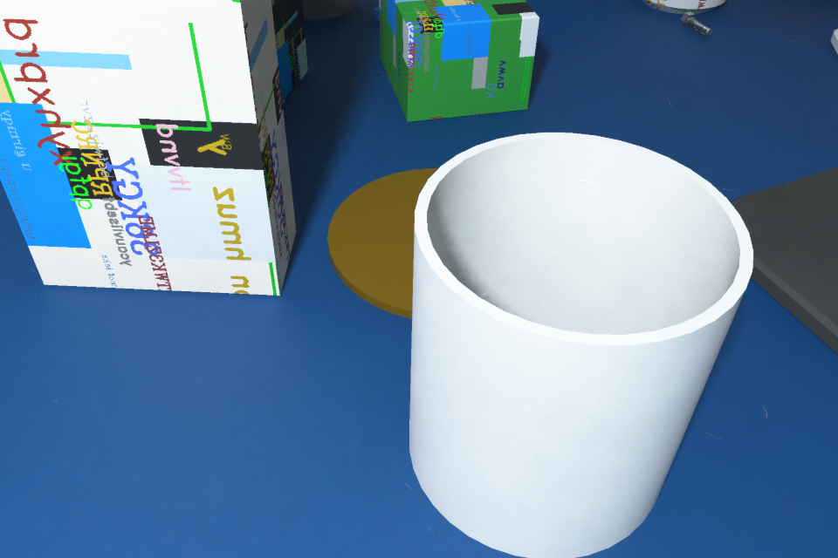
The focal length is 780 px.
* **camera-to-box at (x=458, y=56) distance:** 377 millimeters.
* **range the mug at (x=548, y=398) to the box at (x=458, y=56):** 242 millimeters.
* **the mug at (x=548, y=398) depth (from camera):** 176 millimeters.
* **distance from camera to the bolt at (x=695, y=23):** 478 millimeters.
